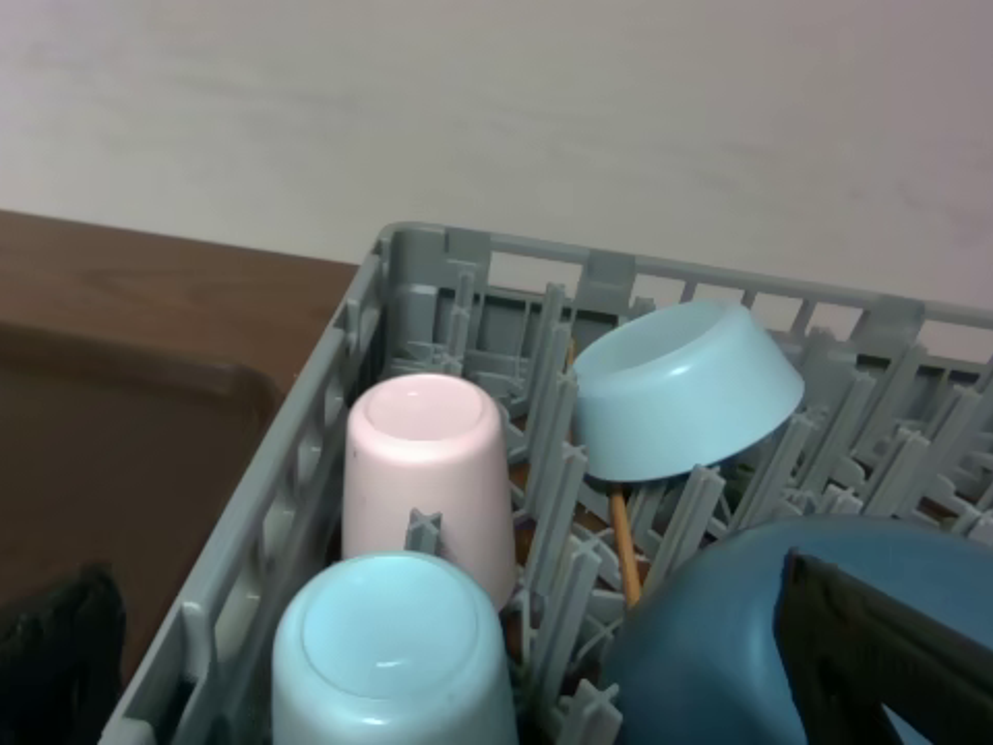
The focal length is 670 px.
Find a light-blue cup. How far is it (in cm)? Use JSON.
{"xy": [392, 673], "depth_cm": 15.4}
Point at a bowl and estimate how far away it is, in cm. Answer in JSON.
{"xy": [691, 383], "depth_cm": 29.6}
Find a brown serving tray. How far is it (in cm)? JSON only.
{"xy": [7, 454], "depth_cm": 35.1}
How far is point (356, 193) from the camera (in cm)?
59.1
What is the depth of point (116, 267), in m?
0.56
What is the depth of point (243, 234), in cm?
62.3
